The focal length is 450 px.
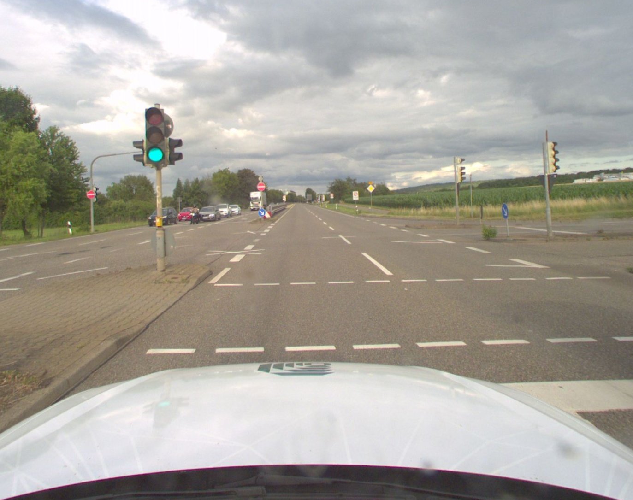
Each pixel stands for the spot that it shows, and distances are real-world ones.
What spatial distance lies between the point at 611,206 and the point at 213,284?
33.2m

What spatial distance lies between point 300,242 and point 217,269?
22.2 ft

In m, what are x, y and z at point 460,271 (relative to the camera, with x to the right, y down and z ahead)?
(2.98, 0.41, 9.69)

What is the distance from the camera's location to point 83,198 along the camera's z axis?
3751 cm

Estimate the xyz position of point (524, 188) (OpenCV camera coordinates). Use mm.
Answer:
(24853, -7434, 54813)

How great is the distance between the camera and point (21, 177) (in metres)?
29.8

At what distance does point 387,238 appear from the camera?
1811 centimetres

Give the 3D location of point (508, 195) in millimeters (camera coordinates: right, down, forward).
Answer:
(20085, -5841, 48050)

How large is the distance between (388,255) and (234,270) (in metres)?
4.59

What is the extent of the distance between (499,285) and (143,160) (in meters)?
7.24

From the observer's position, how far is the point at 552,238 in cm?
1604

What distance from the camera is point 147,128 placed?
340 inches

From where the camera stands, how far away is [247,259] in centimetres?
1199

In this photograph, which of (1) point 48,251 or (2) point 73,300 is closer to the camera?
(2) point 73,300

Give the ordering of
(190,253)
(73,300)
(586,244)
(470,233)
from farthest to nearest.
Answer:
(470,233) > (586,244) > (190,253) > (73,300)

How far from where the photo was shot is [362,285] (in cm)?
823

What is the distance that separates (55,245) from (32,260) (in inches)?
306

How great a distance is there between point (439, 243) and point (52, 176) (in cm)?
3250

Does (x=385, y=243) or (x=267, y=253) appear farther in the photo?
(x=385, y=243)

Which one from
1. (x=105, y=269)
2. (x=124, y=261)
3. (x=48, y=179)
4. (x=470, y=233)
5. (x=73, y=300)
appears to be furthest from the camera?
(x=48, y=179)

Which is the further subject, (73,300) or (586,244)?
(586,244)

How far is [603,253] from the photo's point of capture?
12.8 m

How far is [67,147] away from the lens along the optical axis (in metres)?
36.7
